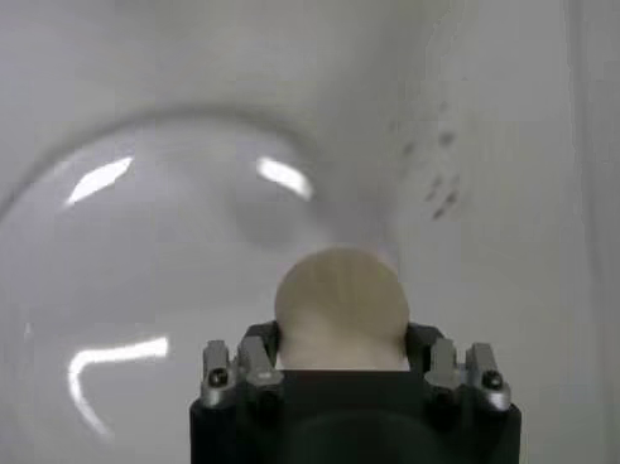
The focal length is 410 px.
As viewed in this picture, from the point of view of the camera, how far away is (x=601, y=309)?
370 mm

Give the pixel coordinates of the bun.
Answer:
(342,307)

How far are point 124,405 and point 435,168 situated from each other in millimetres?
322

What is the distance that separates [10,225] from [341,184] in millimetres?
259

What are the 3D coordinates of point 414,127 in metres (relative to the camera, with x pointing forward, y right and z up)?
(0.367, 0.094, 0.093)

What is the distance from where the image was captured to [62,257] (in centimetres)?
31.9

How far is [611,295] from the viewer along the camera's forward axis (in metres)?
0.36

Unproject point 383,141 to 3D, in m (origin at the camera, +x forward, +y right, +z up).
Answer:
(0.362, 0.065, 0.079)

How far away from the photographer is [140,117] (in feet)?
1.06

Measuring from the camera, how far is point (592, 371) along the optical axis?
380 millimetres

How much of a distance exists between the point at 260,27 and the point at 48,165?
0.20 metres

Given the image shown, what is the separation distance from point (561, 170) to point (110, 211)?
399mm

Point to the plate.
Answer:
(101,315)

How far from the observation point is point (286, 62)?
1.122ft

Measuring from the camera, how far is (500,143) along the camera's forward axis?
0.38 m

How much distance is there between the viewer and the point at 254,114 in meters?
0.34
